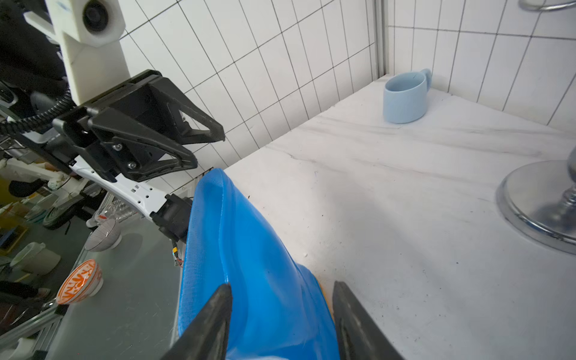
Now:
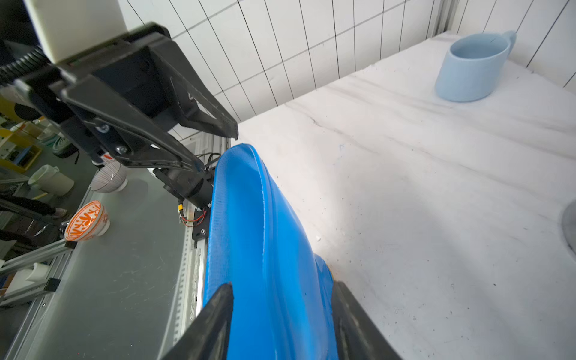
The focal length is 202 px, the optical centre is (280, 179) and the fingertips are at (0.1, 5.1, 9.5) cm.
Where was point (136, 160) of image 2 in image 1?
[144, 172]
